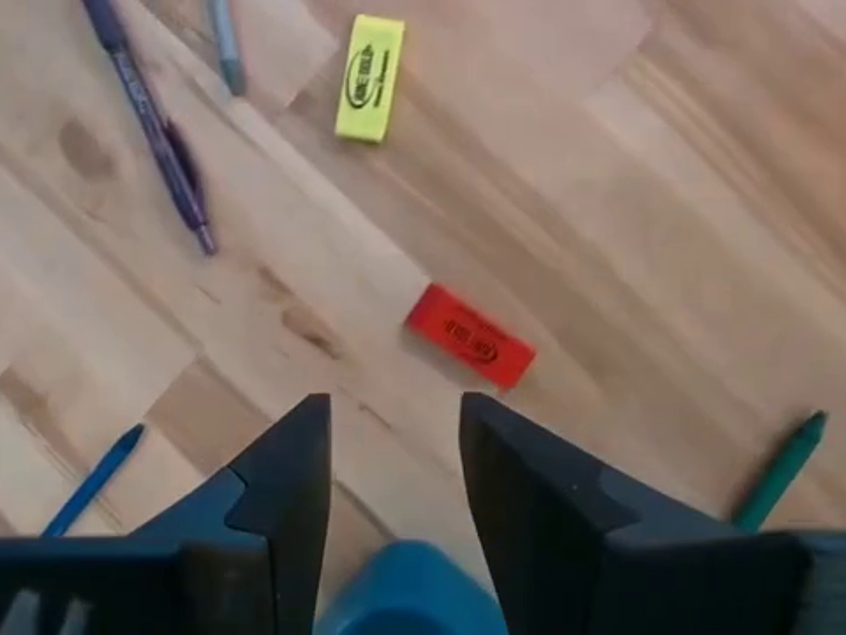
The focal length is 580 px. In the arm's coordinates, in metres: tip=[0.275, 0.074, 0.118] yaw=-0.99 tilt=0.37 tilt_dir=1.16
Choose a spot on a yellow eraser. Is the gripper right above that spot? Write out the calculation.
Yellow eraser: at (371, 76)
Going straight down, the gripper lands at: (437, 349)
Offset right in the picture ≈ -0.028 m
Offset up in the picture ≈ 0.109 m
Picture right, in the arm's axes = (cos(yaw), sin(yaw)) = (cos(-0.99), sin(-0.99)) = (0.549, -0.836)
Picture up, in the arm's axes = (-sin(yaw), cos(yaw)) = (0.836, 0.549)
Move = offset right × picture right + offset up × picture up = -0.028 × (0.549, -0.836) + 0.109 × (0.836, 0.549) = (0.076, 0.083) m
Goal = tip + move = (0.275, 0.074) + (0.076, 0.083) = (0.351, 0.157) m
Distance to move = √(0.076² + 0.083²) = 0.113 m
Lined up (within 0.02 m)? 0.113 ≥ 0.02, so no
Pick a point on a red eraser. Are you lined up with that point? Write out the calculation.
Red eraser: at (473, 336)
Going straight down, the gripper lands at: (437, 349)
Offset right in the picture ≈ 0.014 m
Offset up in the picture ≈ 0.006 m
Picture right, in the arm's axes = (cos(yaw), sin(yaw)) = (cos(-0.99), sin(-0.99)) = (0.549, -0.836)
Picture up, in the arm's axes = (-sin(yaw), cos(yaw)) = (0.836, 0.549)
Move = offset right × picture right + offset up × picture up = 0.014 × (0.549, -0.836) + 0.006 × (0.836, 0.549) = (0.013, -0.008) m
Goal = tip + move = (0.275, 0.074) + (0.013, -0.008) = (0.288, 0.066) m
Distance to move = √(0.013² + (-0.008)²) = 0.015 m
Lined up (within 0.02 m)? 0.015 < 0.02, so yes
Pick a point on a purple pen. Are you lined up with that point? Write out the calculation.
Purple pen: at (152, 131)
Going straight down, the gripper lands at: (437, 349)
Offset right in the picture ≈ -0.121 m
Offset up in the picture ≈ 0.091 m
Picture right, in the arm's axes = (cos(yaw), sin(yaw)) = (cos(-0.99), sin(-0.99)) = (0.549, -0.836)
Picture up, in the arm's axes = (-sin(yaw), cos(yaw)) = (0.836, 0.549)
Move = offset right × picture right + offset up × picture up = -0.121 × (0.549, -0.836) + 0.091 × (0.836, 0.549) = (0.010, 0.151) m
Goal = tip + move = (0.275, 0.074) + (0.010, 0.151) = (0.285, 0.225) m
Distance to move = √(0.010² + 0.151²) = 0.151 m
Lined up (within 0.02 m)? 0.151 ≥ 0.02, so no
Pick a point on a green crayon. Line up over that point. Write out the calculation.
Green crayon: at (781, 466)
Going straight down, the gripper lands at: (437, 349)
Offset right in the picture ≈ 0.129 m
Offset up in the picture ≈ -0.040 m
Picture right, in the arm's axes = (cos(yaw), sin(yaw)) = (cos(-0.99), sin(-0.99)) = (0.549, -0.836)
Picture up, in the arm's axes = (-sin(yaw), cos(yaw)) = (0.836, 0.549)
Move = offset right × picture right + offset up × picture up = 0.129 × (0.549, -0.836) + (-0.040) × (0.836, 0.549) = (0.037, -0.130) m
Goal = tip + move = (0.275, 0.074) + (0.037, -0.130) = (0.312, -0.056) m
Distance to move = √(0.037² + (-0.130)²) = 0.135 m
Already lined up (within 0.02 m)? 0.135 ≥ 0.02, so no
